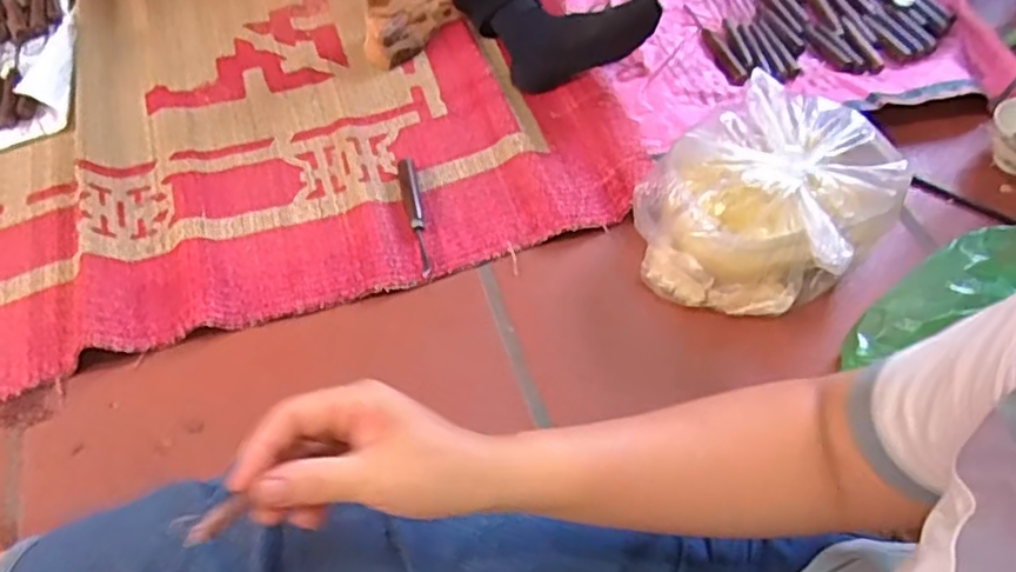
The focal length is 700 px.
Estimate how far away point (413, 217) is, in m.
0.840
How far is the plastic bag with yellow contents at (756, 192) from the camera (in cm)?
79.1
